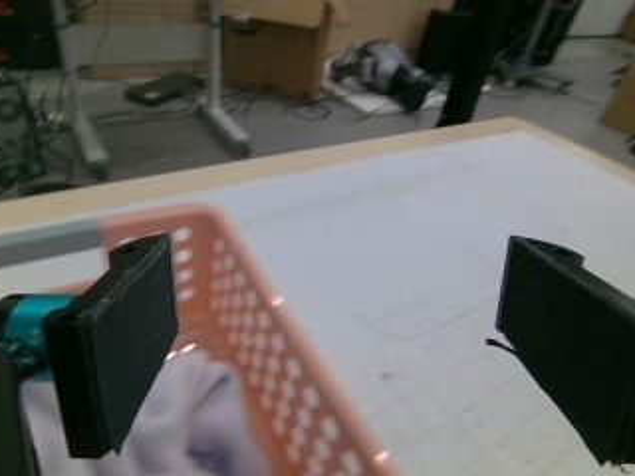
Q: Quick one: depth of the point at (2, 78)? (Unit: centimeters)
A: 126.9 cm.
Q: For this image, determine the depth of the point at (356, 26). (Unit: centimeters)
A: 276.6 cm.
Q: From the camera, how far is the point at (368, 147)? (Unit: centimeters)
A: 59.1 cm.
Q: Where along the depth axis is the point at (538, 48), counting from the camera? (Unit: centimeters)
A: 358.4 cm.
Q: What's the z-distance of the point at (461, 350) from the camera? (Unit: centimeters)
A: 30.2 cm.
Q: Give me the direct distance from the point at (461, 350) to the point at (538, 48). (Unit: centimeters)
A: 404.2 cm.
